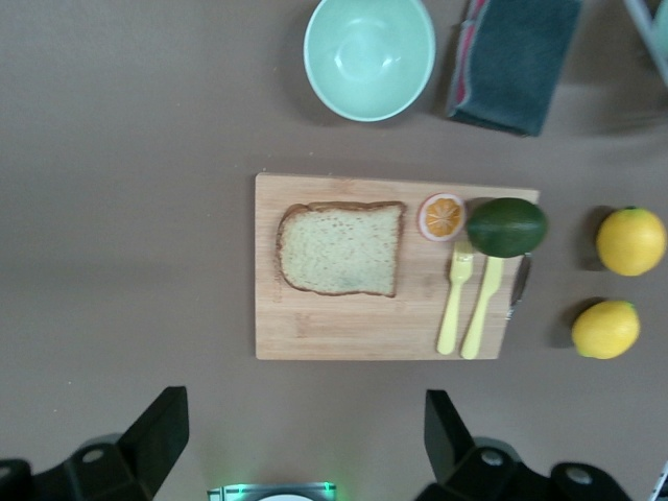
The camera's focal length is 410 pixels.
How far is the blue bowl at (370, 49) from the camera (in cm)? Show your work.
Real size ~ 12.0 cm
Edges: (305, 61), (433, 61)
Size in the image = 433 - 305 = 128 px
Depth = focal length * real size / size in the image = 410 * 12.0 / 128 = 38.4 cm
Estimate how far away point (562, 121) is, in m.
0.463
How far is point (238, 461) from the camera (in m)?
0.597
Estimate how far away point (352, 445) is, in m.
0.605
